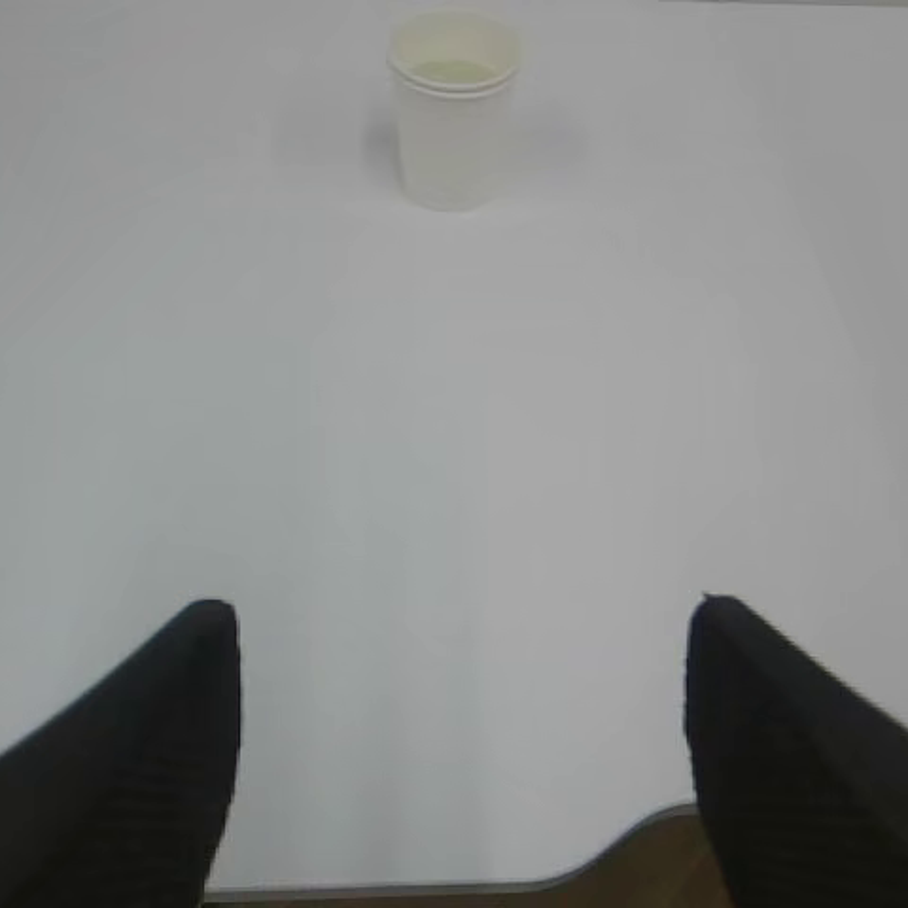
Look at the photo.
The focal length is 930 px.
If the end effector travels 280 millimetres straight along where it's pointed, does it stop short of the cup? Answer yes or no.
Yes

camera image wise should i go up or down to be aiming at the cup
Reply in plain English.
Move up in the image.

